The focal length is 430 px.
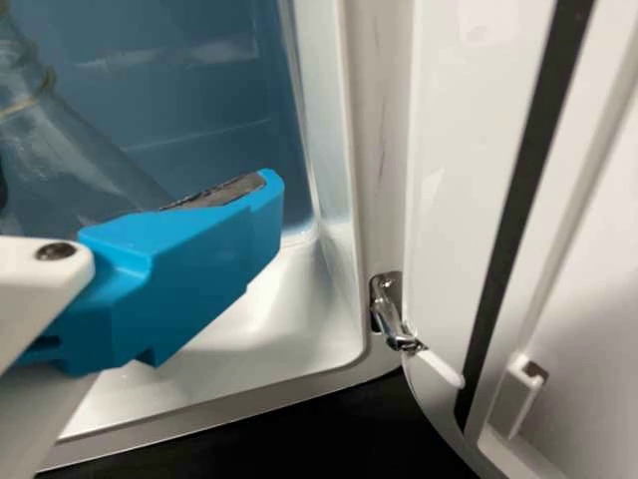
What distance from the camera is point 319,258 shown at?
216mm

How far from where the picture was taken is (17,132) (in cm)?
14.2

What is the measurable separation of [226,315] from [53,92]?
0.363 feet

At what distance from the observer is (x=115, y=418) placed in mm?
174

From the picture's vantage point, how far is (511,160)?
0.081m

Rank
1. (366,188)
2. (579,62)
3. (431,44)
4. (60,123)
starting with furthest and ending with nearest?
(60,123) > (366,188) > (431,44) > (579,62)

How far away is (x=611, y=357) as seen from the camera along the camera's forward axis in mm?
90

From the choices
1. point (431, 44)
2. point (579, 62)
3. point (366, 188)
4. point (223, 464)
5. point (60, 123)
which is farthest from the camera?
point (223, 464)

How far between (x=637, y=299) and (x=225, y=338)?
0.502ft

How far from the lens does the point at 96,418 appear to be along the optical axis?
0.174 m

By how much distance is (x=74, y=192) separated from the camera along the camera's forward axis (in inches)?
6.45

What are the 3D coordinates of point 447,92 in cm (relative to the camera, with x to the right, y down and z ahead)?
(2.6, -2.9, 8.7)

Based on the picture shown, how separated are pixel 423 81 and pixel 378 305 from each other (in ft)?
0.280

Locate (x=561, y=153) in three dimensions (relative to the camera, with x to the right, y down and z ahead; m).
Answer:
(0.040, -0.014, 0.072)

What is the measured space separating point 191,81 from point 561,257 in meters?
0.254

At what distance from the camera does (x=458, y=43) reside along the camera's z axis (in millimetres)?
79

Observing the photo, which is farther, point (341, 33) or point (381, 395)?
point (381, 395)

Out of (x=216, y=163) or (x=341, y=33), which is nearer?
(x=341, y=33)

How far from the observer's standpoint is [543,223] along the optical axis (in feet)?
0.267

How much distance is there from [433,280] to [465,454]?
0.084 metres

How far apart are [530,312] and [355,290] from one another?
68mm

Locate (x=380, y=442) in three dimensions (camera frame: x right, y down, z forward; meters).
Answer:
(0.027, 0.084, 0.182)

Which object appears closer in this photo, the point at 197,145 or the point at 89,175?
the point at 89,175
